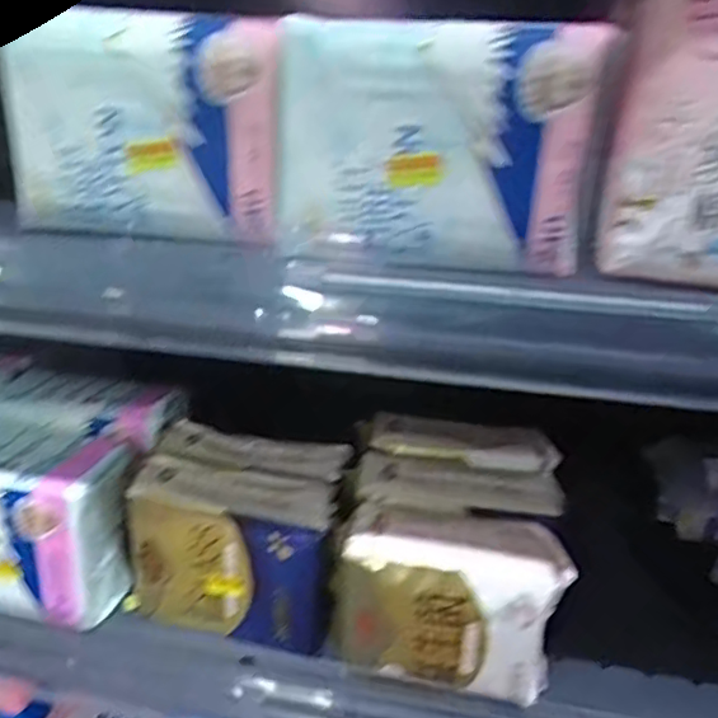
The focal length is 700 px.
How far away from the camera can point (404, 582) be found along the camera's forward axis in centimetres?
35.2

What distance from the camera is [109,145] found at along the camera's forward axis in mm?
294

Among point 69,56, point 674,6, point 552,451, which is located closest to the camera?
point 674,6

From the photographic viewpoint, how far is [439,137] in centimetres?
26.4

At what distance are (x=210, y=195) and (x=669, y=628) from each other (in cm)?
45.9

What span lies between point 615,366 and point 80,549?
302 millimetres

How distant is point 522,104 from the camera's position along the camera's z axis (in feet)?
0.840

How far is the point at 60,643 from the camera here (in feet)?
1.367

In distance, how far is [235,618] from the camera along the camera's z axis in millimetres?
403

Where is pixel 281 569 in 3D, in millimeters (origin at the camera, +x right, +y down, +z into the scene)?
(-42, 116, 385)

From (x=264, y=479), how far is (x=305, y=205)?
0.188 m

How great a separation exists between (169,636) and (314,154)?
0.295m

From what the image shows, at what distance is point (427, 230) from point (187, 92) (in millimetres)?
111

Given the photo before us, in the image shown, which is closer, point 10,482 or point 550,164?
point 550,164

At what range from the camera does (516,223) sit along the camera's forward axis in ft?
0.894

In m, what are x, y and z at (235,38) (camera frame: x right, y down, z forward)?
(-0.048, -0.124, 0.273)

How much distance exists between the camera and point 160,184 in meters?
0.299

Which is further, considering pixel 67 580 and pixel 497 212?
pixel 67 580

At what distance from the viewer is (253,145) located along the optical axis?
11.39 inches

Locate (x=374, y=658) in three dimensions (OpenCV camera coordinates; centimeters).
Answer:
(0.8, 16.1, 37.8)

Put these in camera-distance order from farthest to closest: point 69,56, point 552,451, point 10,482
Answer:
point 552,451 > point 10,482 > point 69,56

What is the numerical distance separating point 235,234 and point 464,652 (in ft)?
0.781

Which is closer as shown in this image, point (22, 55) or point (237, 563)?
point (22, 55)
